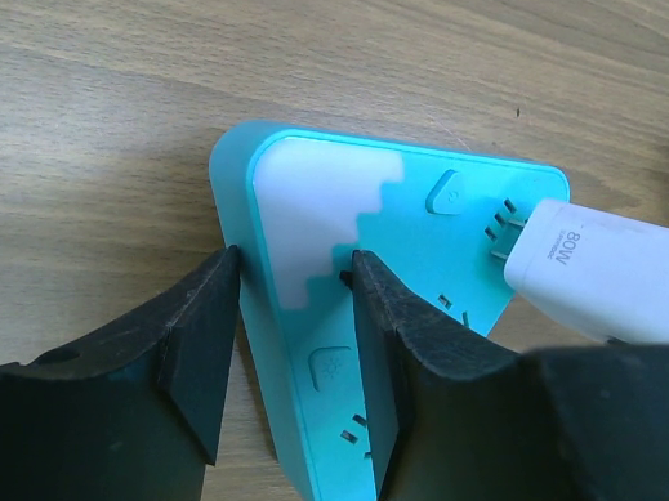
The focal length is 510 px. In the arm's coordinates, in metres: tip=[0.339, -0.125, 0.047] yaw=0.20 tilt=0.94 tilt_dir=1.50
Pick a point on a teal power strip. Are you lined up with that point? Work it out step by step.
Teal power strip: at (304, 196)
Where the gripper would land if it went straight down: (295, 259)
Error right in the picture ≈ -0.002 m
Error up in the picture ≈ 0.018 m
Picture right, in the arm's axes = (cos(yaw), sin(yaw)) = (cos(0.20), sin(0.20)) = (0.980, 0.199)
Picture up, in the arm's axes = (-sin(yaw), cos(yaw)) = (-0.199, 0.980)
Move = error right · picture right + error up · picture up = -0.002 · (0.980, 0.199) + 0.018 · (-0.199, 0.980) = (-0.006, 0.017) m
Goal = tip + move = (0.339, -0.125) + (-0.006, 0.017) = (0.333, -0.108) m
Distance to move = √((-0.006)² + 0.017²) = 0.018 m
Lined up (within 0.02 m)? 0.018 < 0.02, so yes
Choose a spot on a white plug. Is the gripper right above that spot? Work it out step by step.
White plug: at (614, 277)
Where the gripper would land if it went straight down: (295, 259)
Error right in the picture ≈ 0.074 m
Error up in the picture ≈ -0.004 m
Picture right, in the arm's axes = (cos(yaw), sin(yaw)) = (cos(0.20), sin(0.20)) = (0.980, 0.199)
Picture up, in the arm's axes = (-sin(yaw), cos(yaw)) = (-0.199, 0.980)
Move = error right · picture right + error up · picture up = 0.074 · (0.980, 0.199) + (-0.004) · (-0.199, 0.980) = (0.073, 0.011) m
Goal = tip + move = (0.339, -0.125) + (0.073, 0.011) = (0.412, -0.114) m
Distance to move = √(0.073² + 0.011²) = 0.074 m
Lined up (within 0.02 m)? 0.074 ≥ 0.02, so no
